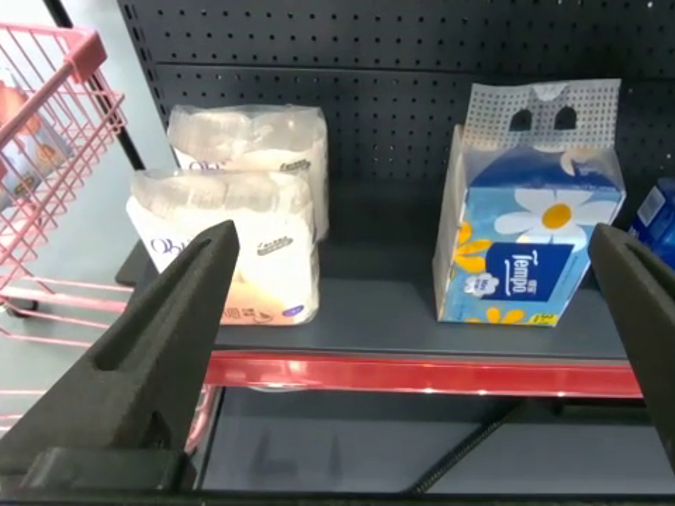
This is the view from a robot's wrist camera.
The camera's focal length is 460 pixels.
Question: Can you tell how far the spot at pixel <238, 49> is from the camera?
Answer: It's about 554 millimeters away.

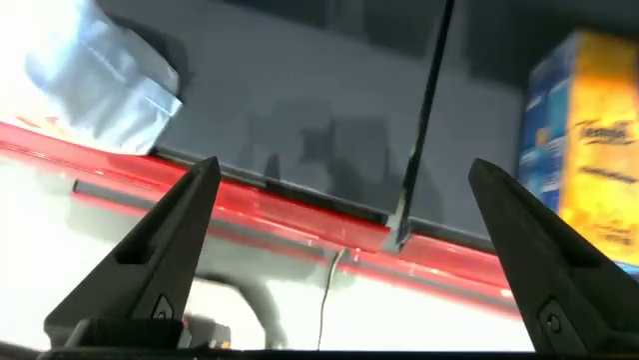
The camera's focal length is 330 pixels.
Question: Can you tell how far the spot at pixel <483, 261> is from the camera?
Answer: It's about 232 millimeters away.

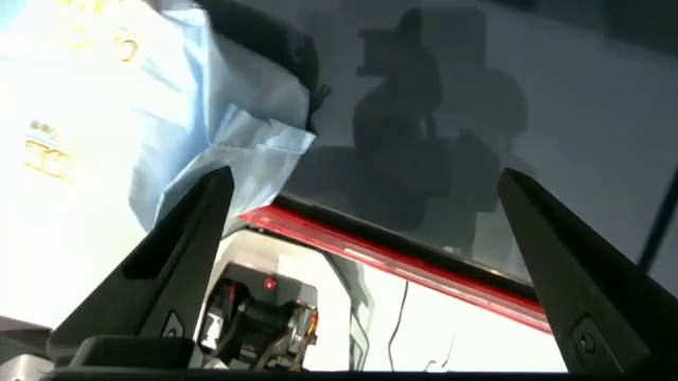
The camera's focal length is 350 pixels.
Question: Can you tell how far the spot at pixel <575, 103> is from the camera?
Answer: It's about 176 millimeters away.

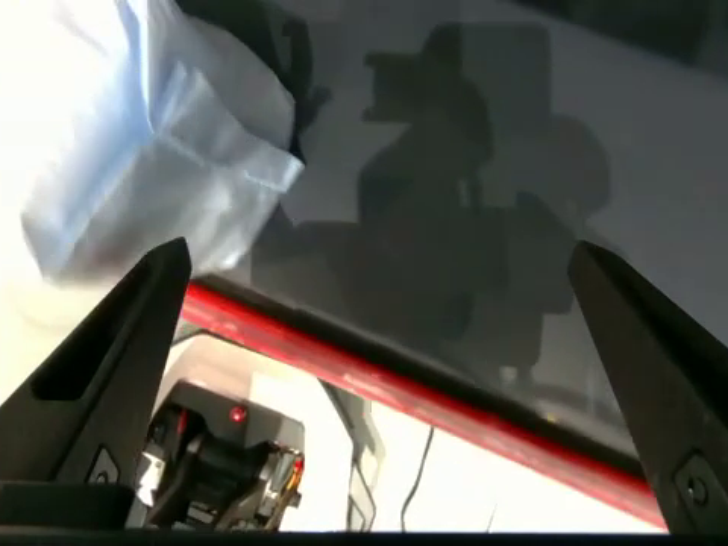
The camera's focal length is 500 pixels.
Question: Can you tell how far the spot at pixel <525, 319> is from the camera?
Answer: It's about 183 millimeters away.

